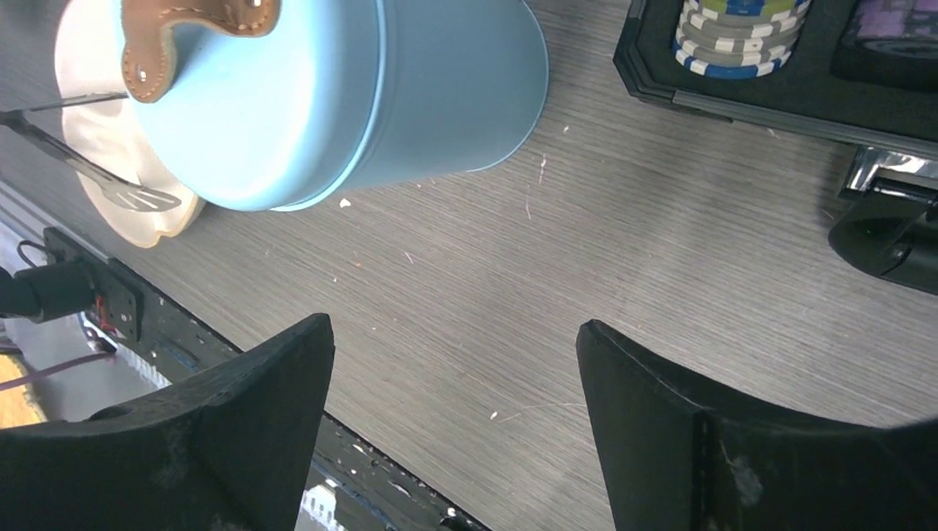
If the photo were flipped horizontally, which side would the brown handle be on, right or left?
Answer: Right.
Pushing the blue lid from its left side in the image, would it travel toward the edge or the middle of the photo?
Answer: The middle.
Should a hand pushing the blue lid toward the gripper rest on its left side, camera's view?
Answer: Yes.
